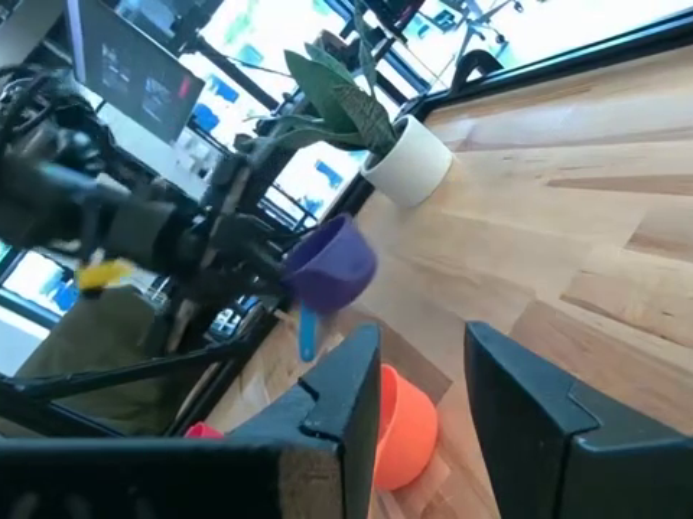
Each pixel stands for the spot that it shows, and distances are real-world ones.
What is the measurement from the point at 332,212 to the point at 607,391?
0.619 m

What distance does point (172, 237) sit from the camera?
0.391 metres

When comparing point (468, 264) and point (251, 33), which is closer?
point (468, 264)

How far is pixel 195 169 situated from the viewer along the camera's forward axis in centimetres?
314.2

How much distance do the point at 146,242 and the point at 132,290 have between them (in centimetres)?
132.0

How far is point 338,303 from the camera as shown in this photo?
0.387 meters

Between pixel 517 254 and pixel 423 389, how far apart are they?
0.132 meters

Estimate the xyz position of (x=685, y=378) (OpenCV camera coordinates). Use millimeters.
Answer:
(161, 57, 209)

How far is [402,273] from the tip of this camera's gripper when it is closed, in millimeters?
406

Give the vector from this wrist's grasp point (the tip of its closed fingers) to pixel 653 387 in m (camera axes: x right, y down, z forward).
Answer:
(0.133, 0.045, 0.111)

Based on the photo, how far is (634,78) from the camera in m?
0.375

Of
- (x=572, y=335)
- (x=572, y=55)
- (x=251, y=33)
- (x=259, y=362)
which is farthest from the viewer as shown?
(x=251, y=33)

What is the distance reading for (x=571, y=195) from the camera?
0.355 m

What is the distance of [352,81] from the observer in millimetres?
533

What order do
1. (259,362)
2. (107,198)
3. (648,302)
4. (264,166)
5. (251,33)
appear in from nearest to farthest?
(648,302) → (107,198) → (259,362) → (264,166) → (251,33)

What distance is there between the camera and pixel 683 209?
0.862 ft

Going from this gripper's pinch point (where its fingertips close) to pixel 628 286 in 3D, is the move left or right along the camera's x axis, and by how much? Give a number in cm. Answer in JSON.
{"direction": "right", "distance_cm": 14.8}

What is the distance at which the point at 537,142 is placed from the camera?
441 mm

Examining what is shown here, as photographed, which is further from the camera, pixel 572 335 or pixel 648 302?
pixel 572 335

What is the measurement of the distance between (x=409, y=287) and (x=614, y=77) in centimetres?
27.3

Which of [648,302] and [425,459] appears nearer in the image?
[648,302]

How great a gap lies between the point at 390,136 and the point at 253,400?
1.297ft

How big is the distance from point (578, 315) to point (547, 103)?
0.281m

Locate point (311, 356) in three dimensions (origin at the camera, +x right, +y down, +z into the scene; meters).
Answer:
(-0.041, 0.118, 0.569)

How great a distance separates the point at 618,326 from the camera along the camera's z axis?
0.834 ft

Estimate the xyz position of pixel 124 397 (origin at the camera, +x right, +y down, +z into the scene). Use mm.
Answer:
(-633, 396, 1385)

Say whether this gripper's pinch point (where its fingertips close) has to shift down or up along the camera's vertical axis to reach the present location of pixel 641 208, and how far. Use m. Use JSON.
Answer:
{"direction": "up", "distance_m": 0.052}
